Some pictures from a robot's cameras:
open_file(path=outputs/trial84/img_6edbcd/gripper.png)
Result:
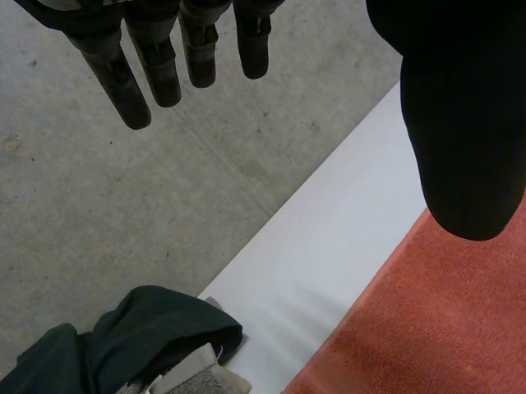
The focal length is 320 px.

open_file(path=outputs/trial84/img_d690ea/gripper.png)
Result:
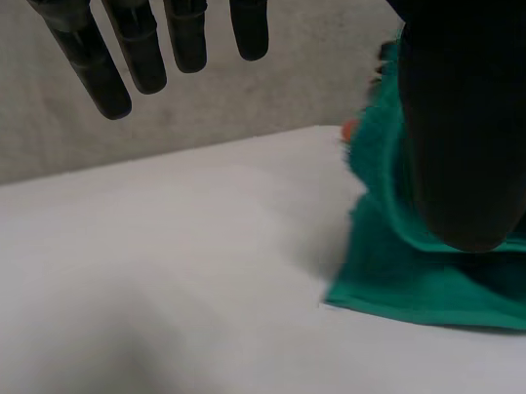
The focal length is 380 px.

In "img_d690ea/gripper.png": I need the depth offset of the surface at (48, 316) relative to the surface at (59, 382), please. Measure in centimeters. 5.2
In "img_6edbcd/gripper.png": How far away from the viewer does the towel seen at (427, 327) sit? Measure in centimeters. 24.4
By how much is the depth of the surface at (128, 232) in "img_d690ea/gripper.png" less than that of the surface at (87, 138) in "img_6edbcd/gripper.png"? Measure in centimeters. 17.8
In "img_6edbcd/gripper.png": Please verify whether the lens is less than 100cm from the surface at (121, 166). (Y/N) Y
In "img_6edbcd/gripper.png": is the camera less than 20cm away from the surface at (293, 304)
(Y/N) N
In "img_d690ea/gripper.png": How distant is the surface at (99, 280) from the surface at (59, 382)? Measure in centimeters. 10.1
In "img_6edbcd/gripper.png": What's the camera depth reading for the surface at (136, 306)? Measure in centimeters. 39.9
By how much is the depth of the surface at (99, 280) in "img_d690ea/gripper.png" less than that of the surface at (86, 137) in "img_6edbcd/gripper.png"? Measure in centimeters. 25.8
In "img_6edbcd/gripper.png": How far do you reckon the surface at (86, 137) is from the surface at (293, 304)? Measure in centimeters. 45.3
